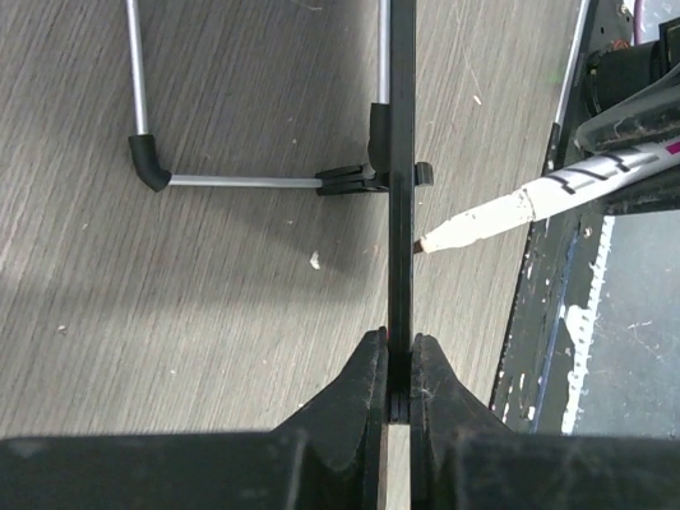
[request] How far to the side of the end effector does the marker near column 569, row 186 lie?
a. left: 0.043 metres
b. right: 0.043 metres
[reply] b
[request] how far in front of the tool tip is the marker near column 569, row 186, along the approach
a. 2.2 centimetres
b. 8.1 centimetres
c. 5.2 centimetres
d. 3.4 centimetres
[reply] a
